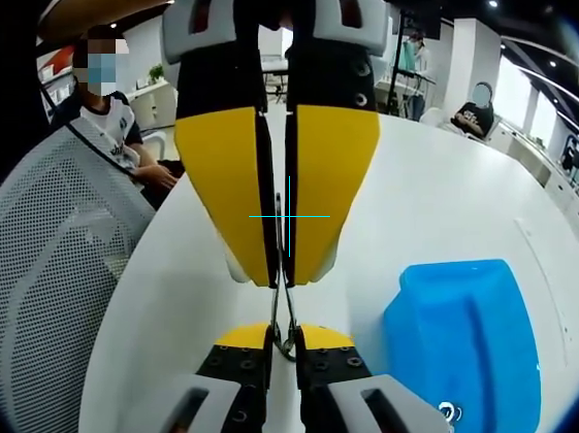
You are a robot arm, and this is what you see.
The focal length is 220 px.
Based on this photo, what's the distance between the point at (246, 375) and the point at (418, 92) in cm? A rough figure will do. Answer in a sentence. The distance of the point at (246, 375) from the point at (418, 92) is about 239 cm.
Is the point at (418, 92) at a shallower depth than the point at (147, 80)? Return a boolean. true
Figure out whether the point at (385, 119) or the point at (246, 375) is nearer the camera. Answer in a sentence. Checking the point at (246, 375) against the point at (385, 119), the one with less depth is the point at (246, 375).
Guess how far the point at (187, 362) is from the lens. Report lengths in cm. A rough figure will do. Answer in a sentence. The point at (187, 362) is at a depth of 11 cm.
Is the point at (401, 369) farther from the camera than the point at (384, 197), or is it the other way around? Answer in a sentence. Out of the point at (401, 369) and the point at (384, 197), the one further from the camera is the point at (384, 197).
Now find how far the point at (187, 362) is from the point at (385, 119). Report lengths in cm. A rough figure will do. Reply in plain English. Straight-line distance, the point at (385, 119) to the point at (187, 362): 66 cm.
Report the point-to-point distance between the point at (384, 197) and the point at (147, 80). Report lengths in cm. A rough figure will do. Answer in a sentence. The point at (147, 80) lies at a distance from the point at (384, 197) of about 395 cm.
